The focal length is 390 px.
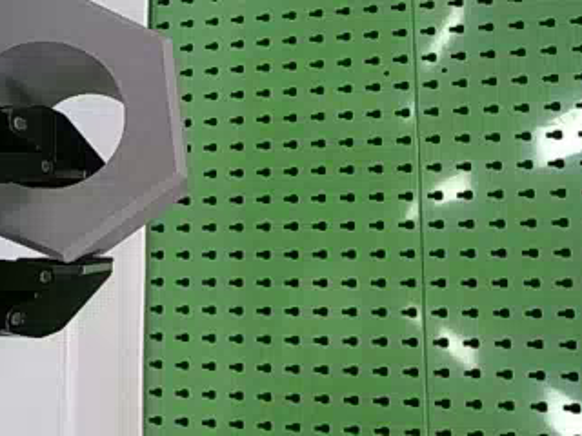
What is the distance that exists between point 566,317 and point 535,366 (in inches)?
3.94

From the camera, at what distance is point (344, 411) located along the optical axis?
0.653m

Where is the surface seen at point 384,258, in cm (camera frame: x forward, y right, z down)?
(67.7, 15.8, 7.0)

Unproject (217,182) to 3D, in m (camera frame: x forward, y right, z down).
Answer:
(0.711, -0.135, -0.064)

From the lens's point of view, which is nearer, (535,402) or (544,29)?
(535,402)

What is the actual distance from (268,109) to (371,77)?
0.193 meters

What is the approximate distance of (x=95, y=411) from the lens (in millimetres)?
545

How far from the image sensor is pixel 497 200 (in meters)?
0.670

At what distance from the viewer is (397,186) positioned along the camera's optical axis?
2.254 feet

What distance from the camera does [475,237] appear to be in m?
0.668

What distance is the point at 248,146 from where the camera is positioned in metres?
0.713

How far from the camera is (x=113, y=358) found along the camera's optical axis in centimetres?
59.4

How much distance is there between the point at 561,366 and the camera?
2.083ft

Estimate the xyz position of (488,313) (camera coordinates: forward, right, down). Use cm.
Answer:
(65.3, 32.0, 15.6)

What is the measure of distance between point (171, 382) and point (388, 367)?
0.375 metres

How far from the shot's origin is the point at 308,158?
2.307ft

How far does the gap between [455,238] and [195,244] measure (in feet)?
1.472

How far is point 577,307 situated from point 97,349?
74.5 centimetres

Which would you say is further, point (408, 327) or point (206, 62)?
point (206, 62)

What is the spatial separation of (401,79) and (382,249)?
303 mm
